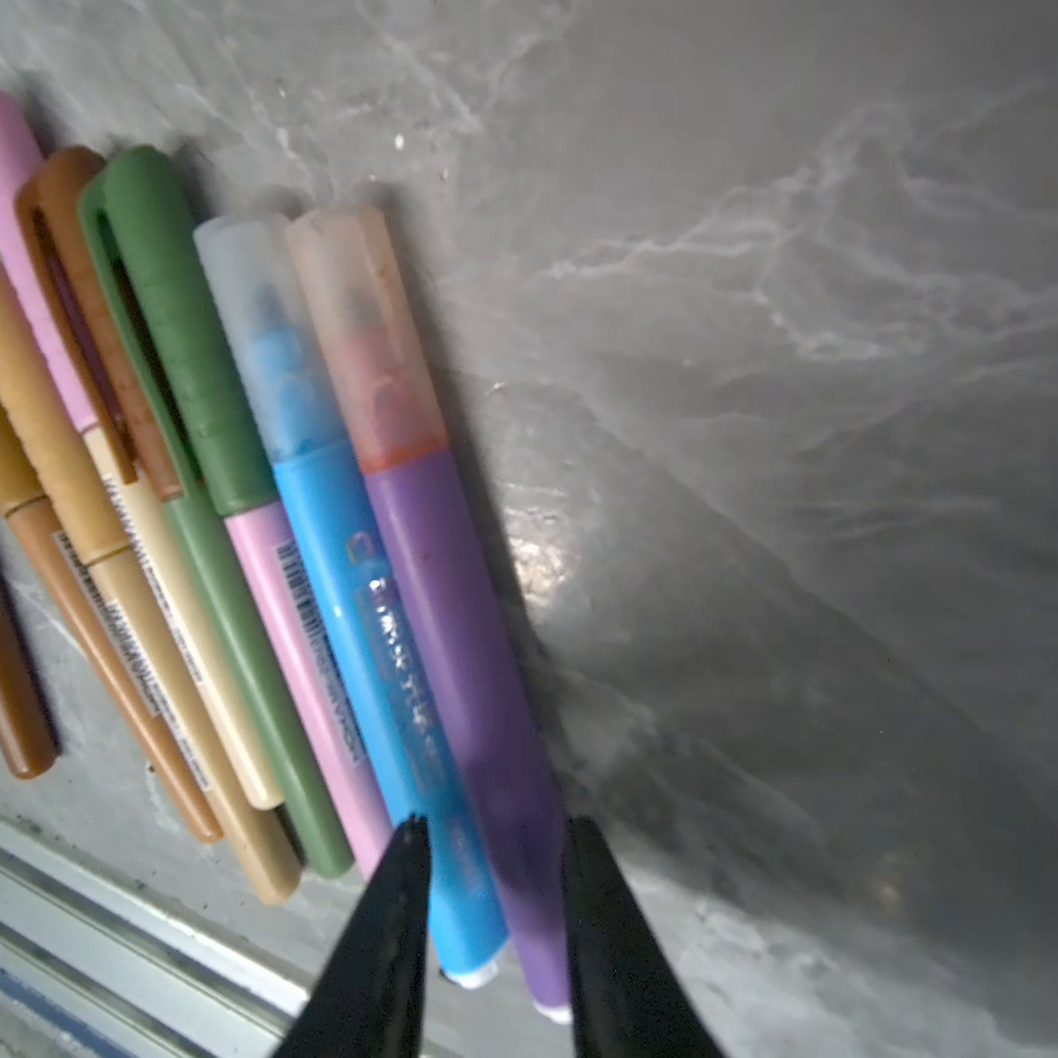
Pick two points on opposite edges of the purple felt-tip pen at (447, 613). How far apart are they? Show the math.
True size ≈ 1.5 cm
Endpoints: (411, 625), (497, 599)
Size in pixels = √((497 - 411)² + (625 - 599)²) = 90 px
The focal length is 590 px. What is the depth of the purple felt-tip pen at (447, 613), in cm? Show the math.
Distance from the camera = focal length × true size / size in pixels = 590 × 1.5 / 90 = 9.8 cm
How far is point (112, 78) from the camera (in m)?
0.106
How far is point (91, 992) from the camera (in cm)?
18.1
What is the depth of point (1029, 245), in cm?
7.1
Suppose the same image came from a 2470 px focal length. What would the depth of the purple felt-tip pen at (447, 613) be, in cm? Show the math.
Distance from the camera = focal length × true size / size in pixels = 2470 × 1.5 / 90 = 41.2 cm
